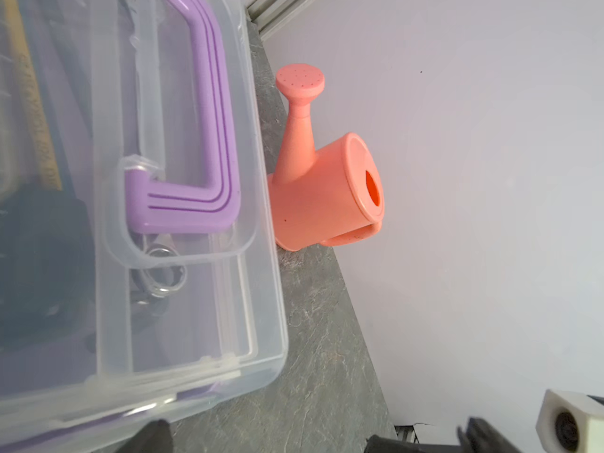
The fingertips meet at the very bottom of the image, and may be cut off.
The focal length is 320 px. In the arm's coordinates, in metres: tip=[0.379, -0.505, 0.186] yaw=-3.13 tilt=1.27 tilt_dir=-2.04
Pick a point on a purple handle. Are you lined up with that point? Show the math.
Purple handle: pixel (165, 208)
Spot straight below the gripper: (66, 449)
Offset right in the picture ≈ -0.038 m (as if seen from straight overhead; perspective puts the point's pixel right of the landing spot)
Offset up in the picture ≈ 0.076 m
Picture right, in the arm's axes = (cos(yaw), sin(yaw)) = (cos(-3.13), sin(-3.13)) = (-1.000, -0.012)
Picture up, in the arm's axes = (-sin(yaw), cos(yaw)) = (0.012, -1.000)
Move = offset right × picture right + offset up × picture up = -0.038 × (-1.000, -0.012) + 0.076 × (0.012, -1.000) = (0.039, -0.076) m
Goal = tip + move = (0.379, -0.505) + (0.039, -0.076) = (0.418, -0.581) m
Length of the move = √(0.039² + (-0.076)²) = 0.085 m
Lined up (within 0.02 m)? 0.085 ≥ 0.02, so no
